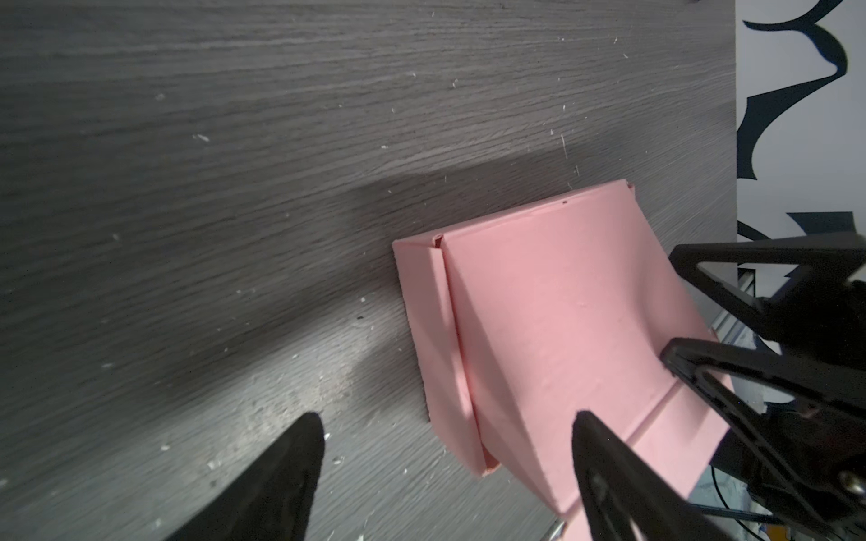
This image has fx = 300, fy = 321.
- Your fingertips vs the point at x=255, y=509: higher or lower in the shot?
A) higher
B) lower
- A
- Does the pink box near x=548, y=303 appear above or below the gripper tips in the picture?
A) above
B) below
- A
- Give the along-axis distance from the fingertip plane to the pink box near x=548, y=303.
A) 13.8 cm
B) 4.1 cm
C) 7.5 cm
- B
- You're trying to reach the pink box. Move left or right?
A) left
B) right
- B
